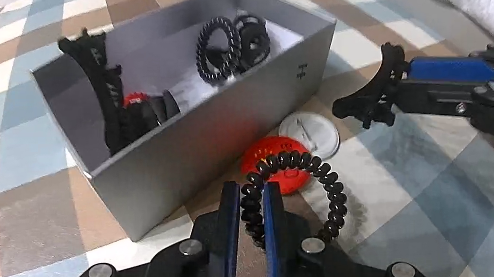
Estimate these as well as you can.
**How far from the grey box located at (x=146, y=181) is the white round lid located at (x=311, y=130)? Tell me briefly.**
approx 12.1 cm

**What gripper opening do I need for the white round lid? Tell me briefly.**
Somewhere near 4.2 cm.

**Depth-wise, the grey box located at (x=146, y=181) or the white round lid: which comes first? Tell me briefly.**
The grey box, I think.

